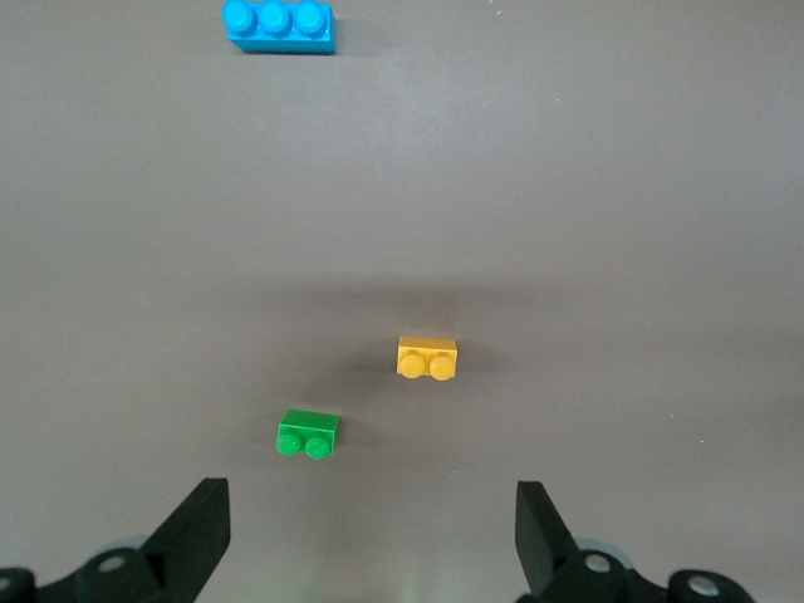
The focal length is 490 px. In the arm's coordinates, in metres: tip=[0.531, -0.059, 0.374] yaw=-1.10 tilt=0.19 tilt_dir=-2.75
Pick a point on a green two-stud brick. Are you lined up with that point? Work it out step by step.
Green two-stud brick: pixel (310, 432)
Spot straight below the gripper: (401, 269)
Offset right in the image: about -0.103 m
Offset up in the image: about -0.172 m
Image right, in the arm's axes = (cos(yaw), sin(yaw)) = (cos(-1.10), sin(-1.10)) = (0.454, -0.891)
Image up, in the arm's axes = (-sin(yaw), cos(yaw)) = (0.891, 0.454)
Move = offset right * image right + offset up * image up = -0.103 * (0.454, -0.891) + (-0.172) * (0.891, 0.454) = (-0.200, 0.014) m
Goal = tip + move = (0.531, -0.059) + (-0.200, 0.014) = (0.331, -0.045) m
Length of the move = sqrt((-0.200)^2 + 0.014^2) = 0.200 m
Lined up (within 0.02 m)? 0.200 >= 0.02, so no
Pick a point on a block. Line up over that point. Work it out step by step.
Block: pixel (271, 25)
Spot straight below the gripper: (401, 269)
Offset right in the image: about -0.110 m
Offset up in the image: about 0.232 m
Image right, in the arm's axes = (cos(yaw), sin(yaw)) = (cos(-1.10), sin(-1.10)) = (0.454, -0.891)
Image up, in the arm's axes = (-sin(yaw), cos(yaw)) = (0.891, 0.454)
Move = offset right * image right + offset up * image up = -0.110 * (0.454, -0.891) + 0.232 * (0.891, 0.454) = (0.157, 0.203) m
Goal = tip + move = (0.531, -0.059) + (0.157, 0.203) = (0.688, 0.144) m
Length of the move = sqrt(0.157^2 + 0.203^2) = 0.257 m
Lined up already (within 0.02 m)? 0.257 >= 0.02, so no
